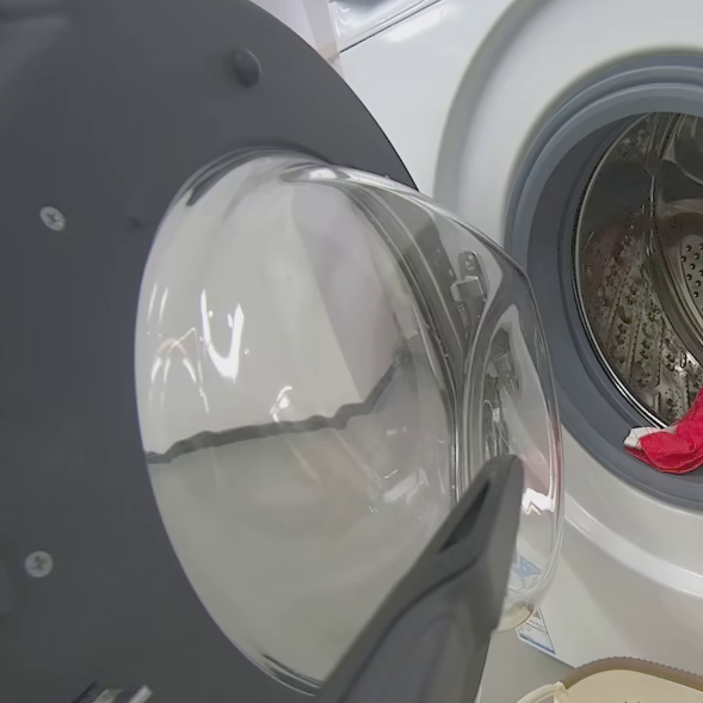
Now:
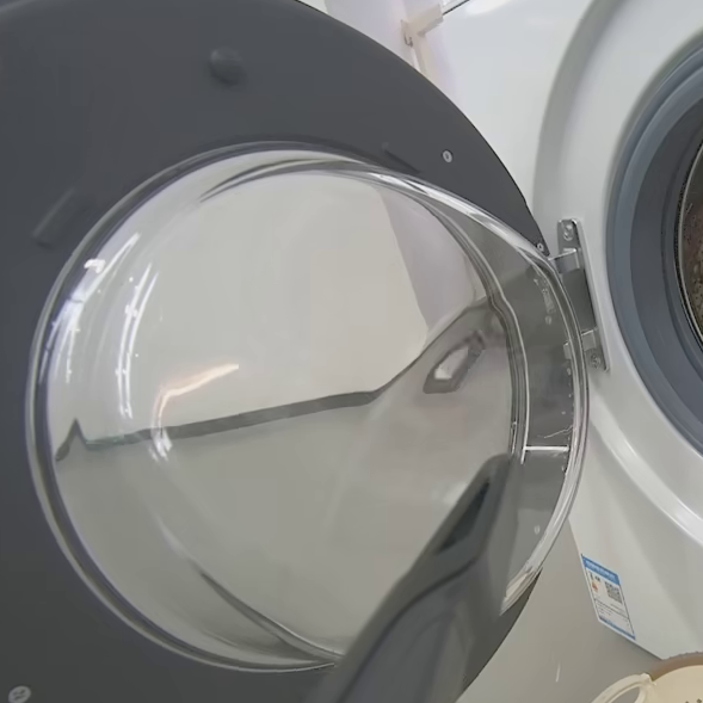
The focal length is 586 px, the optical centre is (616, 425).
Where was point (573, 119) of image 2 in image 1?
[468, 154]
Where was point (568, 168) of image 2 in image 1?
[466, 200]
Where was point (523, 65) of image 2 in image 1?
[418, 102]
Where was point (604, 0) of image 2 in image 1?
[490, 47]
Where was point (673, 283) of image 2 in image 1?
[573, 306]
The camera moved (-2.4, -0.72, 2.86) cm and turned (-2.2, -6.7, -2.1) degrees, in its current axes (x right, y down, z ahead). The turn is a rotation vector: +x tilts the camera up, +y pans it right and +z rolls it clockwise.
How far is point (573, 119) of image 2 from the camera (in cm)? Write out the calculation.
In image 1: (468, 154)
Lens distortion: small
Corrected for the turn = (468, 154) rotated by (2.2, 6.7, 2.1) degrees = (547, 128)
Parallax in x = 547 − 573 = -26 px
Pixels from centre = 547 − 616 = -69 px
Depth = (focal length × move right − pixels from centre × move ahead) ÷ parallax = (586 × (-2.4) − (-69) × 2.86) ÷ (-26) = (-1406.4 − (-197.34)) ÷ (-26) = -1209.06 ÷ (-26) = 46.5 cm
